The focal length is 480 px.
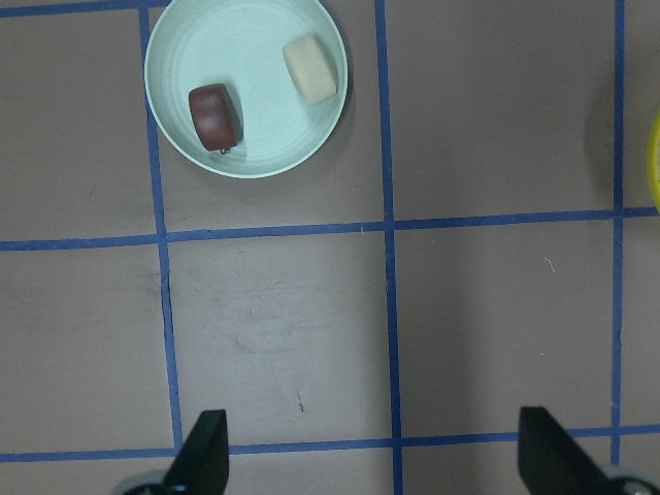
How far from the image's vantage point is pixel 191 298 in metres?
0.51

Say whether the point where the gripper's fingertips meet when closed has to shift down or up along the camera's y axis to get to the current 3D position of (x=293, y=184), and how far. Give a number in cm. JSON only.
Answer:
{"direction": "up", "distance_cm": 12.4}

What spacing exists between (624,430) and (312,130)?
47.0 centimetres

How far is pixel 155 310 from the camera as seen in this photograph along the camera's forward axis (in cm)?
51.3

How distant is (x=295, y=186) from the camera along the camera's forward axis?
0.50m

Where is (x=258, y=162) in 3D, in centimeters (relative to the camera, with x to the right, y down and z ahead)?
(-7.8, -8.7, 49.1)

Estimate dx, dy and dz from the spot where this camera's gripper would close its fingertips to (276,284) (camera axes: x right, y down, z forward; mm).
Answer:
(-73, -18, 349)

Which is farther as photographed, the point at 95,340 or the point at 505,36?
the point at 95,340

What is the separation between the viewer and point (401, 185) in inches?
19.65

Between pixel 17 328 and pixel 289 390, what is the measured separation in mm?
303

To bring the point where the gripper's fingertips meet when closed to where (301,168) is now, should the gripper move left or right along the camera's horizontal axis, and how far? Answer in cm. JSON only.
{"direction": "left", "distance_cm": 4.6}

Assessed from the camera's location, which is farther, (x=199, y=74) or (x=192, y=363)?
(x=192, y=363)

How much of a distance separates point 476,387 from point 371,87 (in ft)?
1.11

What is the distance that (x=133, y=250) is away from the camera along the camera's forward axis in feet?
1.66

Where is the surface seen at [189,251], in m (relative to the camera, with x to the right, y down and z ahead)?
(-0.154, 0.005, 0.507)

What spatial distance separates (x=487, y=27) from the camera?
48.3 cm

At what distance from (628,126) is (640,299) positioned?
184 millimetres

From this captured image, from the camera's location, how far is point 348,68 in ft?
1.60

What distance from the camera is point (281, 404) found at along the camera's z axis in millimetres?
522

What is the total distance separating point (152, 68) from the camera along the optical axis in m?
0.47

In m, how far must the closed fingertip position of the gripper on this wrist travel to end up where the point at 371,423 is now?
0.39

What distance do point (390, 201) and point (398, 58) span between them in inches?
5.75

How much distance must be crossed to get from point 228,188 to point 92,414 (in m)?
0.29

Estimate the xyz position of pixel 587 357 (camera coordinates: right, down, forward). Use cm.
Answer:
(27.3, 12.0, 51.5)
